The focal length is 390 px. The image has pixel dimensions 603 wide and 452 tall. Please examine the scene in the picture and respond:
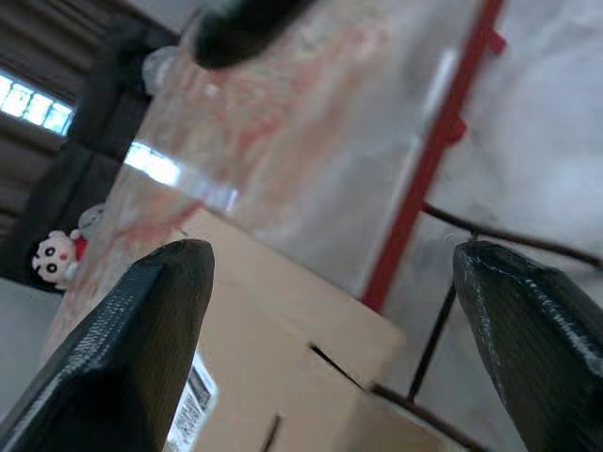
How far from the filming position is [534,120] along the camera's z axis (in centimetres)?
89.6

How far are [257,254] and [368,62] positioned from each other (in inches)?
5.45

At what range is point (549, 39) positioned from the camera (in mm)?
939

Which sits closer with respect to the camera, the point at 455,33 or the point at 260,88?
the point at 455,33

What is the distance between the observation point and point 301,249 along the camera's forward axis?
21.4cm

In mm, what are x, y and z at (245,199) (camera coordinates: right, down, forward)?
(-45, -19, 293)

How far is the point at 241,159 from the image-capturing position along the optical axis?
32.9cm

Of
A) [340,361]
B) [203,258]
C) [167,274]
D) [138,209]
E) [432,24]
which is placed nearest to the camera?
[167,274]

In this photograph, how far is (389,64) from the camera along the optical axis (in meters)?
0.216

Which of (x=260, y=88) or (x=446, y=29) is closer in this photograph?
(x=446, y=29)

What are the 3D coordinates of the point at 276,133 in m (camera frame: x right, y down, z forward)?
(-0.021, -0.070, 0.295)

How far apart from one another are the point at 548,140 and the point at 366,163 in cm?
85.4

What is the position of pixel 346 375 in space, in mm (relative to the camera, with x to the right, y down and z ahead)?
(17, 61, 153)

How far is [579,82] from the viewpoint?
0.850 metres

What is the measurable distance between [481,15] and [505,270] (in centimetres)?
16.3

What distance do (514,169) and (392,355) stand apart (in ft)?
2.940

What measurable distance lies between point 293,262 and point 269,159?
102 millimetres

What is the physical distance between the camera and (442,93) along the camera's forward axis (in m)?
0.182

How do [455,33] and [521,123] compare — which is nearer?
[455,33]

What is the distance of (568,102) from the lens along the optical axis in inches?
33.59

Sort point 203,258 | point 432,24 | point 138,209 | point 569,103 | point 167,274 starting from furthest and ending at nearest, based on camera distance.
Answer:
1. point 569,103
2. point 138,209
3. point 432,24
4. point 203,258
5. point 167,274

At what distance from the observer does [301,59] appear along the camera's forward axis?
310mm

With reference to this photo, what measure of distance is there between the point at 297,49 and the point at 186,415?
0.291m
